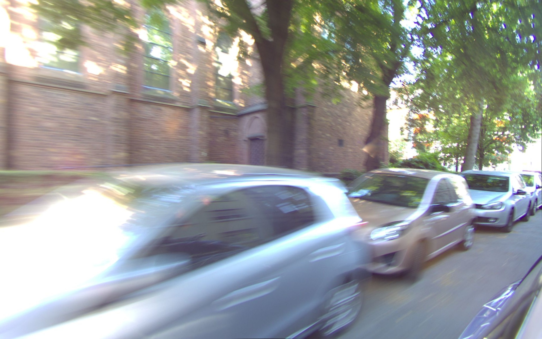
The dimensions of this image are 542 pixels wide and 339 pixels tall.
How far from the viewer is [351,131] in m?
22.1

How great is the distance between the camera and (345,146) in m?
21.7

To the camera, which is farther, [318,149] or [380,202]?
[318,149]

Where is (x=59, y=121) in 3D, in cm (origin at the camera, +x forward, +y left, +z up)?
(1416, 1048, 215)

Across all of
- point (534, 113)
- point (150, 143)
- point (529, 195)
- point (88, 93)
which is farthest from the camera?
point (534, 113)

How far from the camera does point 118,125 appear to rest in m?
14.8

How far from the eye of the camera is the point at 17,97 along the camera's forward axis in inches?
515

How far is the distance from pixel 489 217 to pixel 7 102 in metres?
18.8

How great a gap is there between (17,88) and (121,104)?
170 inches

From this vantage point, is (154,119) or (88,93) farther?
(154,119)

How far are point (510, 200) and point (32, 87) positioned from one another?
19.0 meters

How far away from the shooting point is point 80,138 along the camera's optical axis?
14711 mm

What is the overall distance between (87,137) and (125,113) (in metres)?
2.32

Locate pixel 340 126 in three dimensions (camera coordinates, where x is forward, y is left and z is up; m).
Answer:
(21.23, -5.56, 2.93)

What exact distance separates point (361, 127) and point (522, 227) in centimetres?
1629

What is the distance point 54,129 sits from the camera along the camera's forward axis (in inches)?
551

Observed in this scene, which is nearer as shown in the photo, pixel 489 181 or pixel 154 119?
pixel 489 181

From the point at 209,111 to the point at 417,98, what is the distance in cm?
1323

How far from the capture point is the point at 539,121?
67.5 feet

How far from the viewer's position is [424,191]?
433 centimetres

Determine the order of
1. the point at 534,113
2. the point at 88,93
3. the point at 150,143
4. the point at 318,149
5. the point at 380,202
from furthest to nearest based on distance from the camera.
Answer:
1. the point at 534,113
2. the point at 318,149
3. the point at 150,143
4. the point at 88,93
5. the point at 380,202

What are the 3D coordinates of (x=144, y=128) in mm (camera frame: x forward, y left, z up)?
(16731, 7326, 2149)

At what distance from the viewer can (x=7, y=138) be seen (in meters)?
12.9
